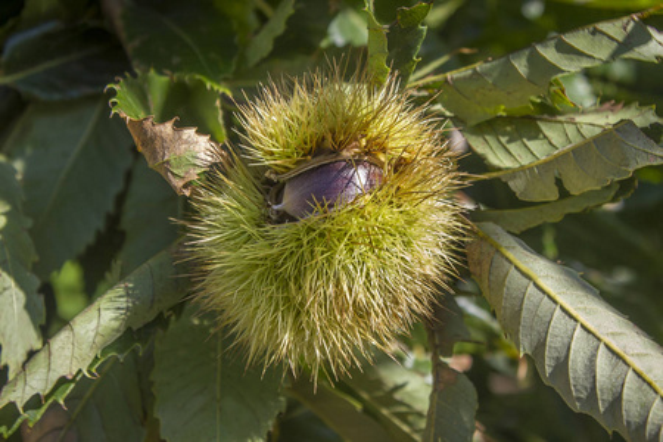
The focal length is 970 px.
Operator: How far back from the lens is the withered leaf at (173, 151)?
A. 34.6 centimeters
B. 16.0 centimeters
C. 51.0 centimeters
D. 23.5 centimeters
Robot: D
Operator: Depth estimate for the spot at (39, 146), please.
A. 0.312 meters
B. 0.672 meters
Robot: A
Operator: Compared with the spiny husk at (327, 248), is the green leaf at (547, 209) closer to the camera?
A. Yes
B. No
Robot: B
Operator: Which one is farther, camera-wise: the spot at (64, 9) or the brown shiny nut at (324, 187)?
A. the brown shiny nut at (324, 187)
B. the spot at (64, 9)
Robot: B
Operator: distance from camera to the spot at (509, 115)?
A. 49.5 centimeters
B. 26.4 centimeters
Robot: B
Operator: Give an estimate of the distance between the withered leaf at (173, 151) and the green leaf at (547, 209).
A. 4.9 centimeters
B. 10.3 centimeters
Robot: B
